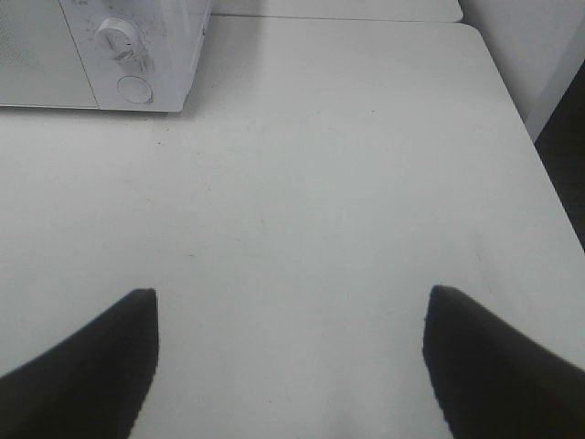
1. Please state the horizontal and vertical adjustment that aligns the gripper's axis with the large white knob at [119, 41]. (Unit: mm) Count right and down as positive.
[-154, -58]
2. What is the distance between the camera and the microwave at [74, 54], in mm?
460
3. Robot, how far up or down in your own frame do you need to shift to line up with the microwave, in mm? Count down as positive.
-45
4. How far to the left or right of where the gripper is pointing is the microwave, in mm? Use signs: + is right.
-210
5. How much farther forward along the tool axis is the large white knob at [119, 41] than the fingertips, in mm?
357
